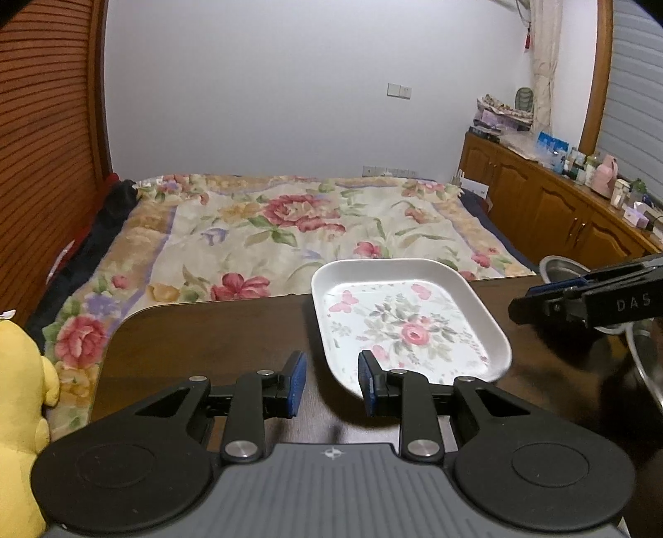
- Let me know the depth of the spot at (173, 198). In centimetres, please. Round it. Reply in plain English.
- Looking through the camera, the spot at (173, 198) is about 94 cm away.
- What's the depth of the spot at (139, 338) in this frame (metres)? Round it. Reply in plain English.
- The z-distance from the camera to the spot at (139, 338) is 0.21 m.
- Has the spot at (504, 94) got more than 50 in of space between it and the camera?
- Yep.
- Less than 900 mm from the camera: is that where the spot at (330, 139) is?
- Nope.
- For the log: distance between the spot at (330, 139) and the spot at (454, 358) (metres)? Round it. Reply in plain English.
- The Euclidean distance from the spot at (330, 139) to the spot at (454, 358) measures 1.91 m.
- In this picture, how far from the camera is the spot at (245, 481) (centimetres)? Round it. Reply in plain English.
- From the lens, the spot at (245, 481) is about 5 cm away.
